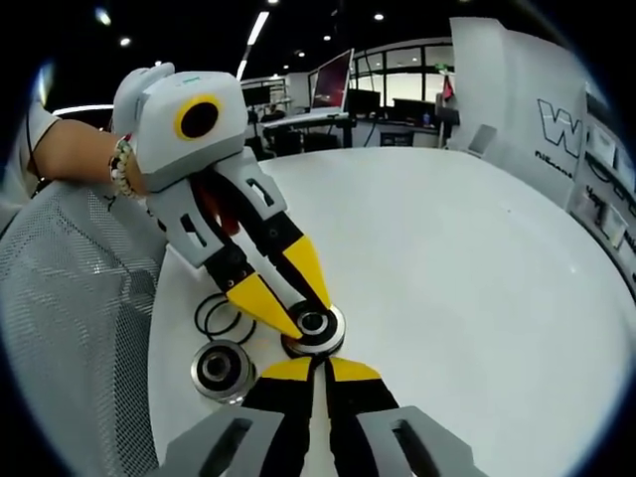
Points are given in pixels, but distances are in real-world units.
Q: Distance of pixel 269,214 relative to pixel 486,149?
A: 83.1 inches
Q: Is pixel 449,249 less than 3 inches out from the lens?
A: no
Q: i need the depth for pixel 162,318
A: 5.7 inches
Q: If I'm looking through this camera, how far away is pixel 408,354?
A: 4.9 inches
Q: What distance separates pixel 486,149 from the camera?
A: 50.1 inches
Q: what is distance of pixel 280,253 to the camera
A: 4.9 inches
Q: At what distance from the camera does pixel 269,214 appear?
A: 5.1 inches
